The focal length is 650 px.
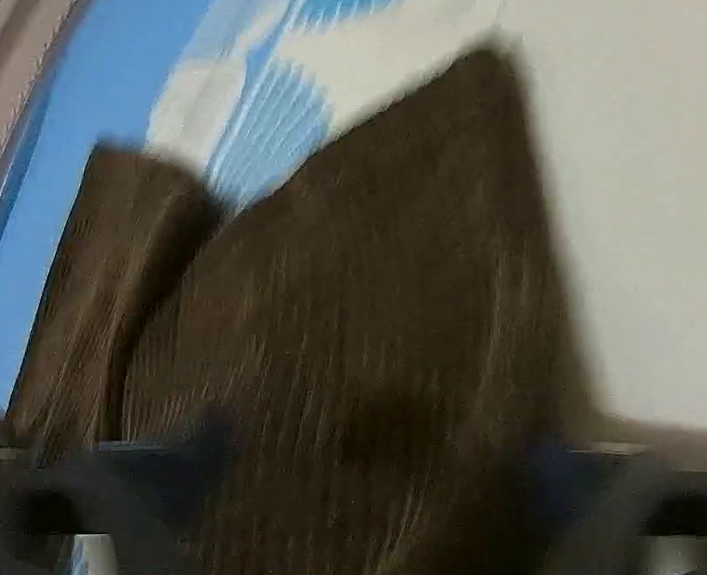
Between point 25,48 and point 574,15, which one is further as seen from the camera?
point 25,48

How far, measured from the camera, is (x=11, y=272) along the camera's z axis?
23.80 inches

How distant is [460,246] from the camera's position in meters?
0.15

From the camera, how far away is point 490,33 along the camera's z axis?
0.20 metres

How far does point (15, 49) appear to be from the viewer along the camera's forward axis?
3.601 feet

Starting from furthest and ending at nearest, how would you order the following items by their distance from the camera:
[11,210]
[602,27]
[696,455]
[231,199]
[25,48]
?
1. [25,48]
2. [11,210]
3. [231,199]
4. [602,27]
5. [696,455]

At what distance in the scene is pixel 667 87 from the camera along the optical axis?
14.3cm

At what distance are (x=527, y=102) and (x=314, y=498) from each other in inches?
4.77

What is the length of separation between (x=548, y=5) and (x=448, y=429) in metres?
0.13

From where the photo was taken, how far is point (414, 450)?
138 mm

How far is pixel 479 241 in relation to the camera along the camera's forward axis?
0.15m

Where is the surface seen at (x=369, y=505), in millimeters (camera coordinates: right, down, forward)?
(3, 48, 138)

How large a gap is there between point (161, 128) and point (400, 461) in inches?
12.26

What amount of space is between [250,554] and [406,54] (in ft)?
0.58

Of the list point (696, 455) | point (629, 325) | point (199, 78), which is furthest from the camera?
point (199, 78)

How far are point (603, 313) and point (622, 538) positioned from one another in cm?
7.9

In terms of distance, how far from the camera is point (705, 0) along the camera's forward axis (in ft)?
0.46

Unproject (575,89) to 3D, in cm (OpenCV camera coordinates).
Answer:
(6.1, -5.4, 16.5)

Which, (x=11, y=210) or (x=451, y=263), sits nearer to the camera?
(x=451, y=263)

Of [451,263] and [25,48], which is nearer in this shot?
[451,263]

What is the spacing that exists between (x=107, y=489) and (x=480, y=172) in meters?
0.12

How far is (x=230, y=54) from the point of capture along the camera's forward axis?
34.8 cm

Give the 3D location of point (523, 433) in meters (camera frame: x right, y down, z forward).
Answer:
(0.034, 0.030, 0.126)
